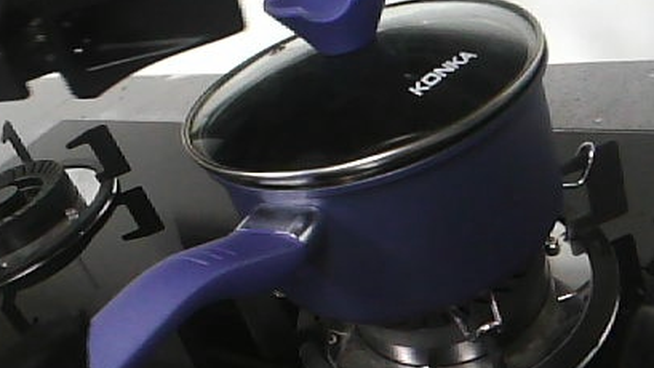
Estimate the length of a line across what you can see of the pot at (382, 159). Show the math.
True size ≈ 14.7 cm
Edges: (265, 2), (345, 320)
Size in pixels = sqrt((345 - 265)^2 + (320 - 2)^2) = 328 px
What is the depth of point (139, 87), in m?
0.864
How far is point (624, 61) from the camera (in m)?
0.590
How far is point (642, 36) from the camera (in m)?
0.575
